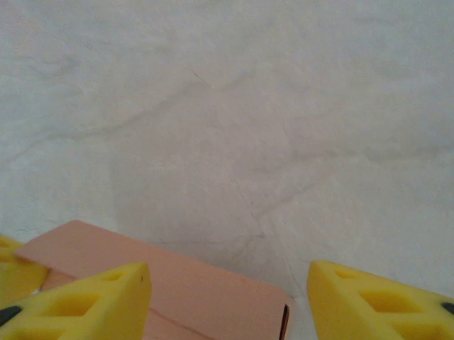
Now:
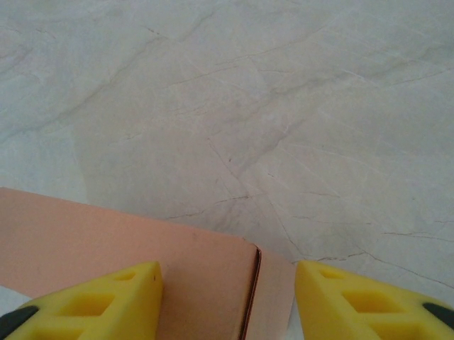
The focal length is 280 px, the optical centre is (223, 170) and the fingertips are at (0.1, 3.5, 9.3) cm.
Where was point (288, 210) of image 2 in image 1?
[295, 253]
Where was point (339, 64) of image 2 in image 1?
[351, 144]
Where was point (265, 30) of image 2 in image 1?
[295, 101]
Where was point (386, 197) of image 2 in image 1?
[373, 256]
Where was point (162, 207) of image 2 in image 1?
[188, 232]
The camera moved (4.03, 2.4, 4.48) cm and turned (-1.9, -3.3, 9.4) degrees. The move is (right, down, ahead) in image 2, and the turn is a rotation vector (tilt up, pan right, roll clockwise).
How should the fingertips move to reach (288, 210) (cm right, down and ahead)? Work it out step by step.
Same point in image 1: (295, 253)
Lens distortion: small
Corrected for the turn = (295, 253) rotated by (1.9, 3.3, -9.4) degrees = (324, 230)
Shift in x = 324 − 288 = 36 px
Pixels from centre = 324 − 223 = 101 px
Depth = (focal length × move right − pixels from centre × move ahead) ÷ shift = (280 × 4.03 − 101 × 4.48) ÷ 36 = (1128.4 − 452.48) ÷ 36 = 675.92 ÷ 36 = 18.8 cm
Right of the camera = (x − centre x) × depth ÷ focal length = (288 − 223) × 18.8 ÷ 280 = 4.4 cm
Down from the camera = (y − centre y) × depth ÷ focal length = (210 − 170) × 18.8 ÷ 280 = 2.7 cm
Offset = (right, down, depth) − fingertips = (4.4, 2.7, 18.8) − (0.1, 3.5, 9.3) = (4.3, -0.8, 9.5) cm
If I closed now, would that point be between the fingertips? no
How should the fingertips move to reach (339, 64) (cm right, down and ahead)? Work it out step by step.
Same point in image 1: (351, 144)
Lens distortion: small
Corrected for the turn = (351, 144) rotated by (1.9, 3.3, -9.4) degrees = (365, 111)
Shift in y = 111 − 64 = 47 px
Pixels from centre = 111 − 170 = -59 px
Depth = (focal length × move down − pixels from centre × move ahead) ÷ shift = (280 × 2.4 − (-59) × 4.48) ÷ 47 = (672 − (-264.32)) ÷ 47 = 936.32 ÷ 47 = 19.9 cm
Right of the camera = (x − centre x) × depth ÷ focal length = (339 − 223) × 19.9 ÷ 280 = 8.2 cm
Down from the camera = (y − centre y) × depth ÷ focal length = (64 − 170) × 19.9 ÷ 280 = -7.5 cm
Offset = (right, down, depth) − fingertips = (8.2, -7.5, 19.9) − (0.1, 3.5, 9.3) = (8.1, -11.0, 10.6) cm
If I closed now, would that point be between the fingertips? no
